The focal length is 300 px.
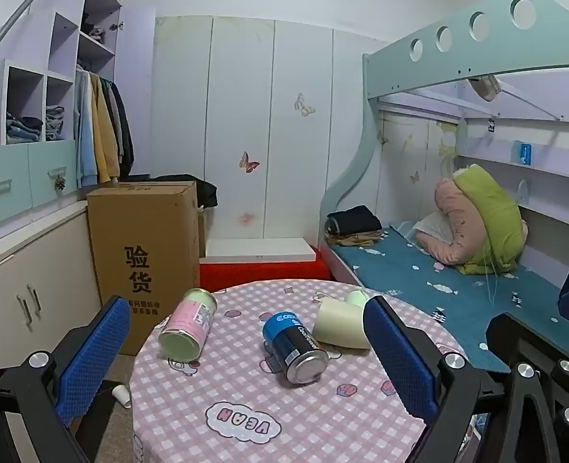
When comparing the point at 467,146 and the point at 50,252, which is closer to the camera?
the point at 50,252

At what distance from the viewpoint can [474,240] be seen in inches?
54.67

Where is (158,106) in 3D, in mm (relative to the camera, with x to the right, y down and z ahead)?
(-766, -773, 1586)

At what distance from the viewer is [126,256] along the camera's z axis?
43.92 inches

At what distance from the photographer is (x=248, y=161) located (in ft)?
5.934

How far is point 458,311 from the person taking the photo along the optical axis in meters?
1.066

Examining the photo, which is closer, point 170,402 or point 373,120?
point 170,402

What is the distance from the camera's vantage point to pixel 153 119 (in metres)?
1.604

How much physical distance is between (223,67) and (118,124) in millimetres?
735

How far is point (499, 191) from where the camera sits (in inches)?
55.81

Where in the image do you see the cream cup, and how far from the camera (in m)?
(340, 325), 0.459 m

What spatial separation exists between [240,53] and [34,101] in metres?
1.260

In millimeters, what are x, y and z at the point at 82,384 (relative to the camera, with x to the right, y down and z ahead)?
(-58, 48, 64)

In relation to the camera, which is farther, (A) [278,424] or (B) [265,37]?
(B) [265,37]

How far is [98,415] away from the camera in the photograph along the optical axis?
87.5 centimetres

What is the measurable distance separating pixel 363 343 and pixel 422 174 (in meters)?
1.960

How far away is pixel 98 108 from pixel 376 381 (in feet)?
4.895

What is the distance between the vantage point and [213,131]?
1708 millimetres
